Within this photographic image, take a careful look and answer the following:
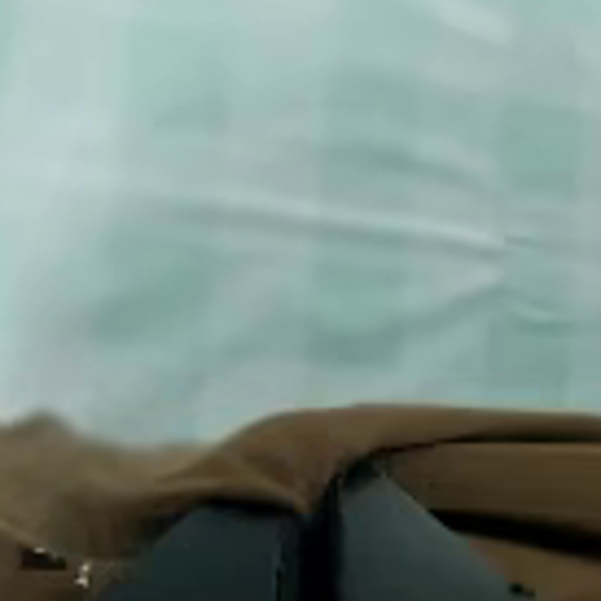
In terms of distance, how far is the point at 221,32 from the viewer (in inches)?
15.73

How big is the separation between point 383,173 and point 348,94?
3.4 cm

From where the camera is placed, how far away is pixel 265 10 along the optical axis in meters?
0.407

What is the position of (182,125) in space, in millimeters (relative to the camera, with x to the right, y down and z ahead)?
(-43, -64, 389)

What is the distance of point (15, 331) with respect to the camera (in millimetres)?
360

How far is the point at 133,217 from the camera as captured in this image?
0.379 m

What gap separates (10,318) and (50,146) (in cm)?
6.2

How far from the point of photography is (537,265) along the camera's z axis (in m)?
0.432

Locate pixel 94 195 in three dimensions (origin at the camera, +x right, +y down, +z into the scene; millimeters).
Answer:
(-73, -37, 376)

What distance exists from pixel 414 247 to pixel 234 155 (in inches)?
3.13

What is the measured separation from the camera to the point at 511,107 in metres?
0.438

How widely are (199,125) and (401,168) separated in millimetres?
82

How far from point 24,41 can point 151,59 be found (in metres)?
0.045

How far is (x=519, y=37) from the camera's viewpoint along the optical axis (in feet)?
1.455

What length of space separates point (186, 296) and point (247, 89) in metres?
0.083

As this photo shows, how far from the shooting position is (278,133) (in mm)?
402

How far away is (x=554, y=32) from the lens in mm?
450

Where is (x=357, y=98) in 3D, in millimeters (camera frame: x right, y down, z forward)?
(22, -79, 415)
